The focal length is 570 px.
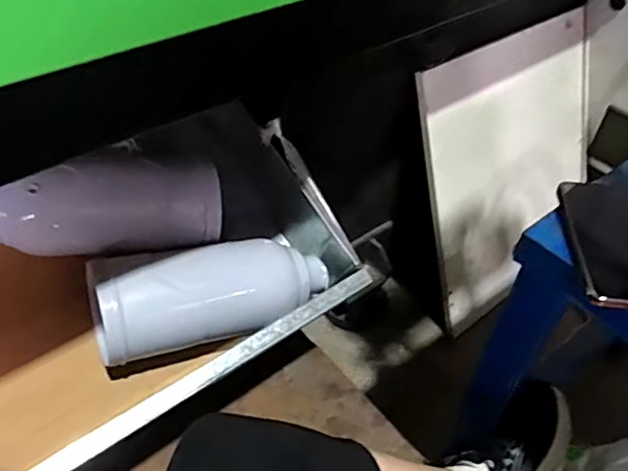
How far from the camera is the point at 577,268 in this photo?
0.542 metres

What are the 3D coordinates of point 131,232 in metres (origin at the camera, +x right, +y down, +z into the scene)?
(-0.276, -0.003, 0.873)

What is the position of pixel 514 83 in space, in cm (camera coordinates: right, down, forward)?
(42.1, -31.9, 120.9)

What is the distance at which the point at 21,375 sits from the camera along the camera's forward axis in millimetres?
823

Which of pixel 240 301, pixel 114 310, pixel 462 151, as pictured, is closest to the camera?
pixel 114 310

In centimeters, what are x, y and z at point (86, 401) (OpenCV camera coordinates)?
(-33.7, 24.7, 83.8)

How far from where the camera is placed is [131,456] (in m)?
0.896

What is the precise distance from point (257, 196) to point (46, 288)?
1.223ft

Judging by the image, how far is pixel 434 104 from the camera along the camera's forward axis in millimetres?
1057

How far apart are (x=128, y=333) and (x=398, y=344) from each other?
0.674 meters

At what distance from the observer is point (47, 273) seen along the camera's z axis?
877 millimetres

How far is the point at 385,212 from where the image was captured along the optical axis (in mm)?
1293

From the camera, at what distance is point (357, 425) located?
0.957 meters

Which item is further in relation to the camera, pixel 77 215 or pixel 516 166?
pixel 516 166

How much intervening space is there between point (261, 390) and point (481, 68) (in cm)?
75.4

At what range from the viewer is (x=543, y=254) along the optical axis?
0.564 m

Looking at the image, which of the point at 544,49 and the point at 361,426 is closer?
the point at 361,426

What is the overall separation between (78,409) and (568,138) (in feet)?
3.876

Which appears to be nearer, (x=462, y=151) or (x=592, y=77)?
(x=462, y=151)

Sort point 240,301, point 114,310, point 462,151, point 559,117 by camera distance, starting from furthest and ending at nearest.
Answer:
point 559,117 > point 462,151 > point 240,301 > point 114,310

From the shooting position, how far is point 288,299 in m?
0.903

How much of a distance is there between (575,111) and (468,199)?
39.3 cm

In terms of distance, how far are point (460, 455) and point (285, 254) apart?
0.402m
